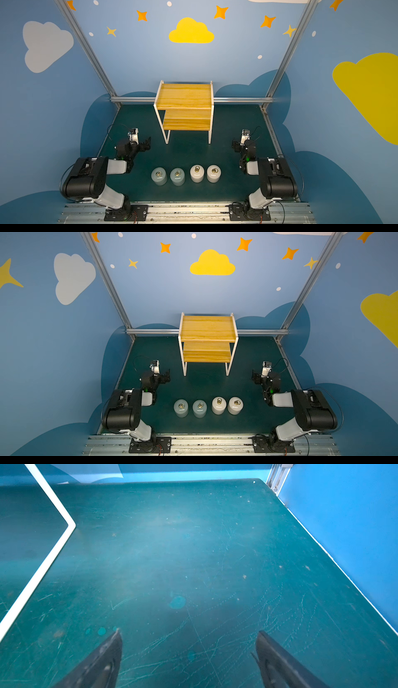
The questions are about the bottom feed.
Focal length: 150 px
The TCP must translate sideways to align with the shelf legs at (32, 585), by 0.202 m left.
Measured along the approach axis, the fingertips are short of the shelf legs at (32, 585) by 0.096 m.
